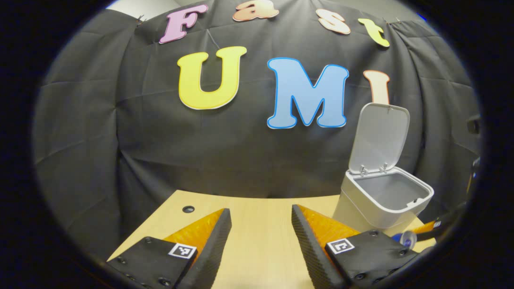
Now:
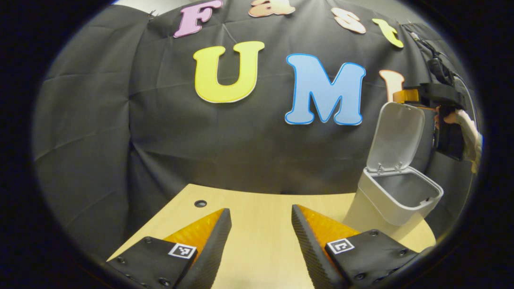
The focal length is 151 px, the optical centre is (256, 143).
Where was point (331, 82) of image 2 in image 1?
[313, 85]
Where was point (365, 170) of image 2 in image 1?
[348, 173]
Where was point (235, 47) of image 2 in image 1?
[217, 52]
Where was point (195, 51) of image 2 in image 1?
[179, 58]
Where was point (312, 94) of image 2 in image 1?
[294, 98]
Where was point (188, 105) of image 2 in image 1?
[173, 112]
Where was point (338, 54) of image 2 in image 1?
[321, 56]
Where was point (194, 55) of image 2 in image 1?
[178, 62]
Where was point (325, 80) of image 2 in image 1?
[307, 83]
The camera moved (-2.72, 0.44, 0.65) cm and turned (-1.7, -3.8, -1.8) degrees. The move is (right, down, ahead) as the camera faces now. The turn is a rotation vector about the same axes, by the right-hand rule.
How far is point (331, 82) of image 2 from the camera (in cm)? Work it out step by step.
In image 1: (313, 85)
Lens distortion: too large to triangulate
Depth by eye: about 53.5 cm
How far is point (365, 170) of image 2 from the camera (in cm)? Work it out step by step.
In image 1: (348, 173)
Lens distortion: too large to triangulate
Depth by eye: about 32.4 cm
